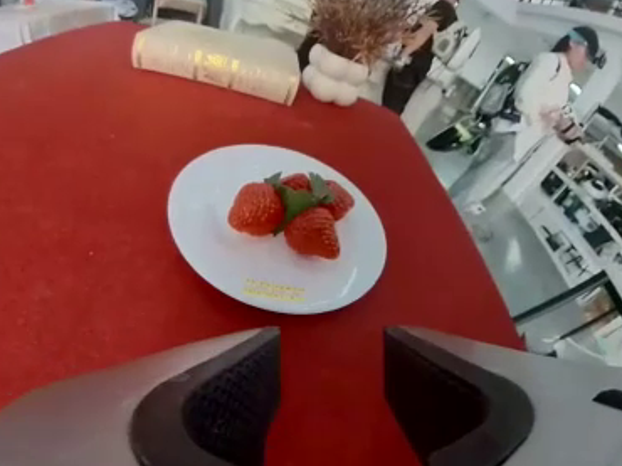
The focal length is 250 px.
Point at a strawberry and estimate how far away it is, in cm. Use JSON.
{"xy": [311, 233], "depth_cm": 14.0}
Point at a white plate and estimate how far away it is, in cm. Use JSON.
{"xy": [256, 271], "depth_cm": 13.2}
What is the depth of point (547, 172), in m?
2.695
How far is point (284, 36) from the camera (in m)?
2.382
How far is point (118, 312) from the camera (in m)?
0.094
